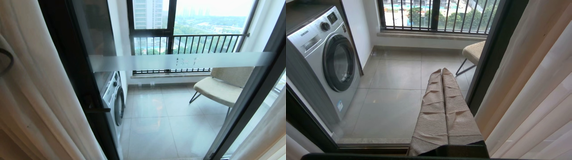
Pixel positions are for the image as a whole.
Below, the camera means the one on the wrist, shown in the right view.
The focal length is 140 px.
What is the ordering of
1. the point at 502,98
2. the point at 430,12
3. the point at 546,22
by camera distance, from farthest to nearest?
the point at 430,12
the point at 502,98
the point at 546,22

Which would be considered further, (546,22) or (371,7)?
(371,7)

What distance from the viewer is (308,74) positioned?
0.856m

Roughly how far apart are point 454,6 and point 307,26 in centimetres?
154.2

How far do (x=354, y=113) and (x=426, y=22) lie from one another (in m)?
1.411

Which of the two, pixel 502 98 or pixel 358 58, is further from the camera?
pixel 358 58

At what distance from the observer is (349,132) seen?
3.906 feet

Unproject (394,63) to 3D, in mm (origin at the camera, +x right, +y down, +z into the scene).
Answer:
(-429, -210, 1827)

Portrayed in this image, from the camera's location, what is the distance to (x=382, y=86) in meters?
1.555

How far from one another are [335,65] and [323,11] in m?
0.369

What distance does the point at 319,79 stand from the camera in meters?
0.915

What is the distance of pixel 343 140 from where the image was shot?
112.1 cm

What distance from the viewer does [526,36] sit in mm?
296

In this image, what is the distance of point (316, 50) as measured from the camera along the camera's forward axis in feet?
2.926

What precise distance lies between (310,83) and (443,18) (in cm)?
161.7

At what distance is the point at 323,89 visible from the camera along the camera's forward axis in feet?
3.162

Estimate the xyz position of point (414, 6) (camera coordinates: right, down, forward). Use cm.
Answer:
(-16.6, -92.9, 180.4)
